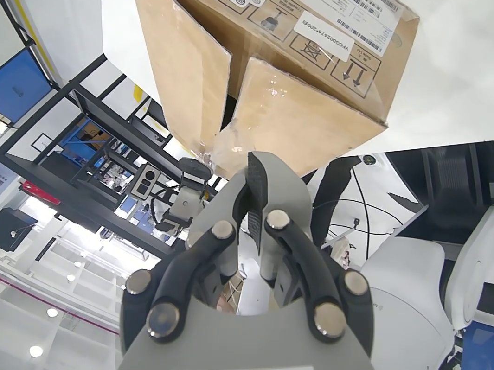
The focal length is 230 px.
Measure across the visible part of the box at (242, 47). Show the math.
Actual size ≈ 29.6 cm
Edge pixels: (152, 70), (405, 7)
Apparent size = √((405 − 152)² + (70 − 7)²) = 261 px
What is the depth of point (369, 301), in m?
0.064
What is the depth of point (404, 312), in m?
0.449
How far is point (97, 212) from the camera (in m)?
0.798
